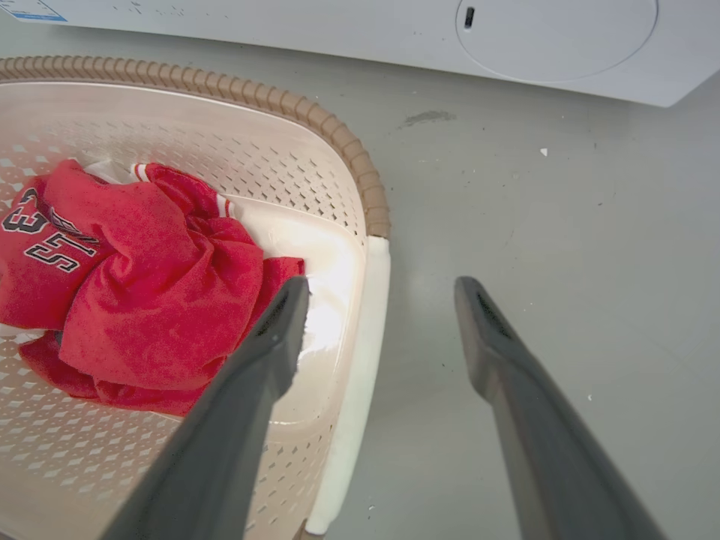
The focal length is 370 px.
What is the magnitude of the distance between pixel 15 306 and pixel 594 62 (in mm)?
436

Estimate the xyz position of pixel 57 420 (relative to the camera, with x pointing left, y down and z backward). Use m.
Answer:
(0.239, 0.119, -0.293)

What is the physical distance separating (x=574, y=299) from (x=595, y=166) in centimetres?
12.6

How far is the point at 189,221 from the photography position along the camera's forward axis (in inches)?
12.09

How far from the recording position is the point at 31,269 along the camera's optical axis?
0.25 metres

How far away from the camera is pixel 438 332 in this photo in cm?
32.9

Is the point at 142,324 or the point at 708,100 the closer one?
the point at 142,324

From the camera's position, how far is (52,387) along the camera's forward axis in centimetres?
31.0

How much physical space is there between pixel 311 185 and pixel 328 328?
12.3 cm

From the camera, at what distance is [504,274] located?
0.33 meters

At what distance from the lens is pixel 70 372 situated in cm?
30.8

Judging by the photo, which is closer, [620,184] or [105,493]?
[105,493]

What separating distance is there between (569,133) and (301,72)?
10.86 inches

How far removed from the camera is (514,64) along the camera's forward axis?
0.28 m

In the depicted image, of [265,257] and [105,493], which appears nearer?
[105,493]

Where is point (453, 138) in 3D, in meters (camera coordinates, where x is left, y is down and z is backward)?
(-0.091, -0.129, -0.356)

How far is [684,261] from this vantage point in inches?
12.11

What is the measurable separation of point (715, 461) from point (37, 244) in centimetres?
53.6

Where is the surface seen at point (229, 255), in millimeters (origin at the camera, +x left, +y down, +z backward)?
(108, -12, -309)

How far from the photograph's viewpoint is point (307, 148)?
242mm

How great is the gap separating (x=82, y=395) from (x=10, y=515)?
0.11 meters
